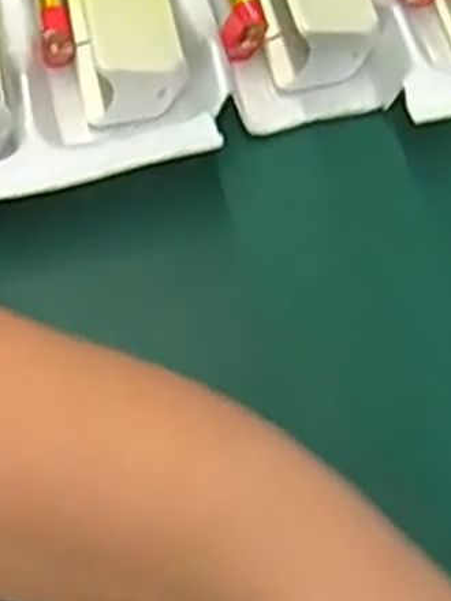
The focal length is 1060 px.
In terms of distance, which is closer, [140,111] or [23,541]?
[23,541]

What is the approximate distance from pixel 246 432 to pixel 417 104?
0.108m

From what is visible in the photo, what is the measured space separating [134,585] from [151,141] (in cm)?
10.8

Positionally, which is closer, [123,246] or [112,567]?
[112,567]

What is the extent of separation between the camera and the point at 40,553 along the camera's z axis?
202 mm

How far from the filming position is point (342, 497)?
0.656ft

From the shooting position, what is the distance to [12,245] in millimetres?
273

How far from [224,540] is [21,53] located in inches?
6.11

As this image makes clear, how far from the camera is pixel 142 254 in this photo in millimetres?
290

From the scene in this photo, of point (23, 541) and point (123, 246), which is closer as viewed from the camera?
point (23, 541)

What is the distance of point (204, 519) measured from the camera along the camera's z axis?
0.191 meters

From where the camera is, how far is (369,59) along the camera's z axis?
29.1 cm

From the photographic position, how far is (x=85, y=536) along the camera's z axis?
19.6cm

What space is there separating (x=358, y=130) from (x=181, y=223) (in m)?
0.055

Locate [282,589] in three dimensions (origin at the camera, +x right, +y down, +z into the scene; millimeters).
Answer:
(9, 48, 185)

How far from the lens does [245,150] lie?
287 millimetres

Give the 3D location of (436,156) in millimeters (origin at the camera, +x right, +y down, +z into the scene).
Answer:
(58, -40, 297)

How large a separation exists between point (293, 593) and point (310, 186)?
13.7 centimetres

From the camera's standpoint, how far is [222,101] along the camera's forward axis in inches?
10.65

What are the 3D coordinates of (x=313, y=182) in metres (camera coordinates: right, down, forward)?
(0.024, -0.033, 0.295)

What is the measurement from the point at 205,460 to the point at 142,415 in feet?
0.047
